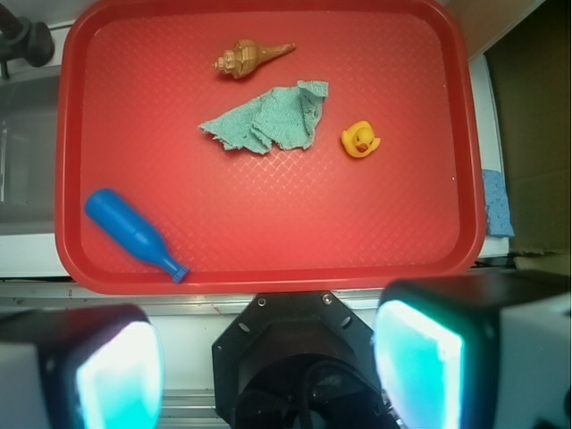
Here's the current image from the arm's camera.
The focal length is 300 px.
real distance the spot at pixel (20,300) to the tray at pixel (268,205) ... 274 millimetres.
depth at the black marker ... Not in this picture.
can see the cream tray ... False.
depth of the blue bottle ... 256 millimetres.
